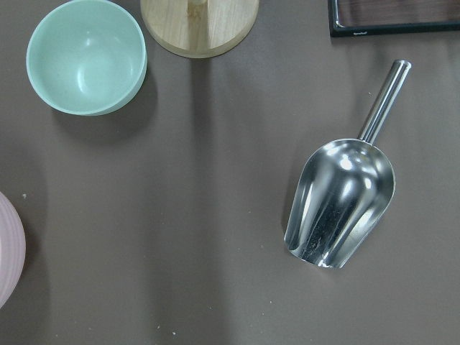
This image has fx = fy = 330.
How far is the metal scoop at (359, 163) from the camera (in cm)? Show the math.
Actual span: about 8.4 cm
Edges: (326, 143), (395, 184)
Span in pixels = sqrt((395 - 326)^2 + (184 - 143)^2) = 80 px
Distance from the camera = focal length * actual span / span in pixels = 330 * 8.4 / 80 = 34.6 cm
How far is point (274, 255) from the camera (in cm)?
39.2
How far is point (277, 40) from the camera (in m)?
0.42
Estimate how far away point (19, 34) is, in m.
0.43
